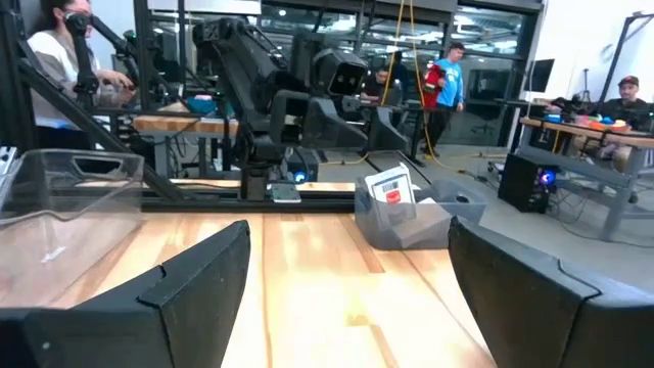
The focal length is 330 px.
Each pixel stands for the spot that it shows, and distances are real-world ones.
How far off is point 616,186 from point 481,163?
1.874m

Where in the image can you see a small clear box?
(403, 214)

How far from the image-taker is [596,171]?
2.762 meters

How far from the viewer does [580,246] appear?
248.9cm

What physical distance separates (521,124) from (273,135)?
4195 millimetres

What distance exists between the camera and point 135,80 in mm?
1660

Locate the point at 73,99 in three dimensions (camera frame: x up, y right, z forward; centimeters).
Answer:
(13.0, -39.8, 52.0)

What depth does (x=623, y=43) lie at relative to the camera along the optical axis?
142.53 inches

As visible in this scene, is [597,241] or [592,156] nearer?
[597,241]

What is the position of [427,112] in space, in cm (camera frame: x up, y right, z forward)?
(91.4, 137.1, 442.3)

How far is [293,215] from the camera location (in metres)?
0.619

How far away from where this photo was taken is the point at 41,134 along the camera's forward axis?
20.72 inches

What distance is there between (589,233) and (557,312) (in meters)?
3.441

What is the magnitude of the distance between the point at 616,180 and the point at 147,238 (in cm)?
336.2

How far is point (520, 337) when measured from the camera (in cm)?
7.4

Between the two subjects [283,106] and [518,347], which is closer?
[518,347]

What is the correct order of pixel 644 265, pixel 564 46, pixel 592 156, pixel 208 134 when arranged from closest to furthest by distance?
1. pixel 208 134
2. pixel 644 265
3. pixel 592 156
4. pixel 564 46

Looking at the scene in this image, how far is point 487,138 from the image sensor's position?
523.7 cm
